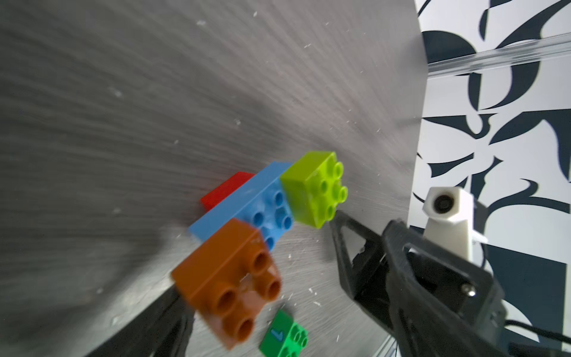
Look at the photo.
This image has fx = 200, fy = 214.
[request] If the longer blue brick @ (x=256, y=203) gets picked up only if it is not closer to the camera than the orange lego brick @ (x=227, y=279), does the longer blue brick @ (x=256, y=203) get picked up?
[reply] Yes.
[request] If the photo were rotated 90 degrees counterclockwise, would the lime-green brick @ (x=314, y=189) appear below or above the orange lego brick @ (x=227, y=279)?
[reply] Above.
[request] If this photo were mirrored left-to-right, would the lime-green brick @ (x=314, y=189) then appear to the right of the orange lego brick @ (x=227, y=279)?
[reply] No.
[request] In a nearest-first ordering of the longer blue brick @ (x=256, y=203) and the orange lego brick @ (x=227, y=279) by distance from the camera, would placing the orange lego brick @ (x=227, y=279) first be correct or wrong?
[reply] Correct.
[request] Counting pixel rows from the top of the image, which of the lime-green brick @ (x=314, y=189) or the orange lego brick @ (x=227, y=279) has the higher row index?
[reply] The orange lego brick.
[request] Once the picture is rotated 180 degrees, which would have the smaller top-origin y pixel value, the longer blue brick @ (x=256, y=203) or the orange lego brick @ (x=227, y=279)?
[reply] The orange lego brick.
